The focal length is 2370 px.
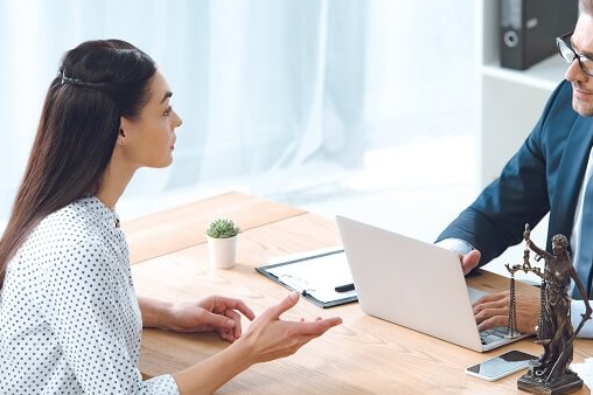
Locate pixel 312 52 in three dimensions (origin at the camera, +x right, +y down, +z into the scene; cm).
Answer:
(6, -53, 860)

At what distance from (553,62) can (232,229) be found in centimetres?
362

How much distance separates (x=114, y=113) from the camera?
12.3ft

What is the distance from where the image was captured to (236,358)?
12.1 feet

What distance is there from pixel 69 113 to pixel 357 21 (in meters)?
5.16

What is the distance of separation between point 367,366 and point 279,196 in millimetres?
4582

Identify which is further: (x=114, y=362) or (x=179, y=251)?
(x=179, y=251)

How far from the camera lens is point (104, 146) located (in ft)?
12.3

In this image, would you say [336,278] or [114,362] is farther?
[336,278]

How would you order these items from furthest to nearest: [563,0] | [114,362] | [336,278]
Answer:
[563,0], [336,278], [114,362]

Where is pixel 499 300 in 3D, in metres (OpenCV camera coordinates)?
(0.35, 0.18, 4.08)

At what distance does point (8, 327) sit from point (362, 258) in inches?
27.5

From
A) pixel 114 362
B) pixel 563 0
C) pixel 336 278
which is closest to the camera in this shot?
pixel 114 362

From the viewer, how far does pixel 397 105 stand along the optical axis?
9.18 metres

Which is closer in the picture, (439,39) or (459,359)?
(459,359)

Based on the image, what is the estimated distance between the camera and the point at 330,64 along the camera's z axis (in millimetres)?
8775

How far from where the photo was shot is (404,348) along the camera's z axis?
3954 millimetres

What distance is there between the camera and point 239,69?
27.3ft

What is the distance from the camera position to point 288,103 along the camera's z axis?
28.2 feet

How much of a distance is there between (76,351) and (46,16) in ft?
13.3

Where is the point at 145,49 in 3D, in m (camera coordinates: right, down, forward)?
(-0.50, -0.49, 7.81)

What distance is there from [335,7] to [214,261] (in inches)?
166

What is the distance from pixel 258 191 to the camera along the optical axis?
844cm
